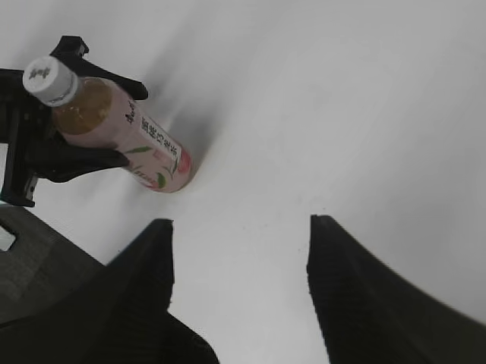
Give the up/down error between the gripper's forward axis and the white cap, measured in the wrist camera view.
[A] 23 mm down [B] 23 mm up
[B] 23 mm up
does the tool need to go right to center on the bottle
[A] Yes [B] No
[B] No
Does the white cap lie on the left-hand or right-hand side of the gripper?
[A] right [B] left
[B] left
